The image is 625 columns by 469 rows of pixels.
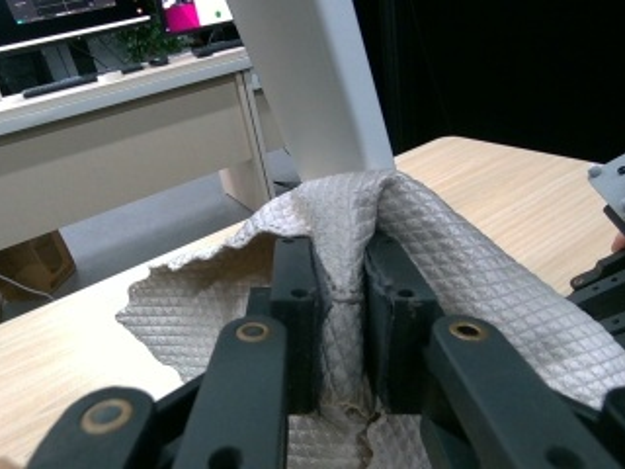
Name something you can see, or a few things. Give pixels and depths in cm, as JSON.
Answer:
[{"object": "grey-white quilted cloth", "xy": [473, 284], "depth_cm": 10.0}]

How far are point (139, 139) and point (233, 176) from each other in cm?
65.5

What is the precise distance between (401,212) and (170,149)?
1.602 meters

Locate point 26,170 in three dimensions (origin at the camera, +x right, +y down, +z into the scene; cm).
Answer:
(-94.2, -20.9, 135.8)

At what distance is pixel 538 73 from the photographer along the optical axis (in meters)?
1.213

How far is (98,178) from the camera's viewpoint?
4.852 ft

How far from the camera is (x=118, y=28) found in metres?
1.715

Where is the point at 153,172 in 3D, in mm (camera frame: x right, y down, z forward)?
(-598, -231, 1573)

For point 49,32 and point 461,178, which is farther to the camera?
point 49,32

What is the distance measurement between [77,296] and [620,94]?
1.289 metres

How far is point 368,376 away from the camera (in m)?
0.087

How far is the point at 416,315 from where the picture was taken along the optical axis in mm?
75

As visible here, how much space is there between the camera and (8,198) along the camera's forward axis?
1361 millimetres

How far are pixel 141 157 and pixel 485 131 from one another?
120.3 cm

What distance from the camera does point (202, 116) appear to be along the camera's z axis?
5.218ft

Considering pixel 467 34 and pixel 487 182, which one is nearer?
pixel 487 182

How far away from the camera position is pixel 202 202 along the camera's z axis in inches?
92.05
